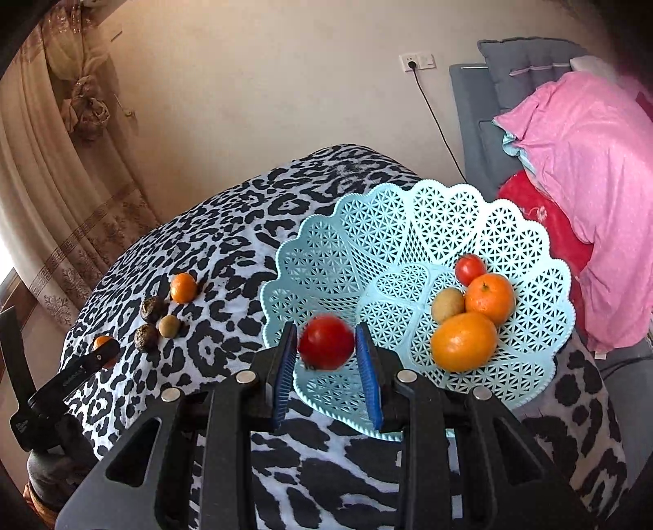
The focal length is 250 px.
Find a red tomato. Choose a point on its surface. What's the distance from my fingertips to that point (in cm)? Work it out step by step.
Where the fingertips would meet: at (325, 336), depth ≈ 12.9 cm
Red tomato: at (327, 339), depth ≈ 11.1 cm
Forward = object depth − fingertip depth = 11.1 − 12.9 = -1.8 cm
Right of the fingertips ≈ 0.1 cm
Down from the fingertips ≈ -0.4 cm
Total distance = √(forward² + right² + down²) = √((-1.8)² + 0.1² + (-0.4)²) = 1.8 cm
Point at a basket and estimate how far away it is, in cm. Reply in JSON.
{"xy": [375, 262], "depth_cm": 23.1}
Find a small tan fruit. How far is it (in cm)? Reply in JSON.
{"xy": [449, 301], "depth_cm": 15.6}
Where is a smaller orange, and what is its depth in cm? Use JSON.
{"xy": [184, 285], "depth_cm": 28.3}
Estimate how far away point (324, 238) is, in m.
0.223
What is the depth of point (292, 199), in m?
0.389
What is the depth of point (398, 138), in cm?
105.1
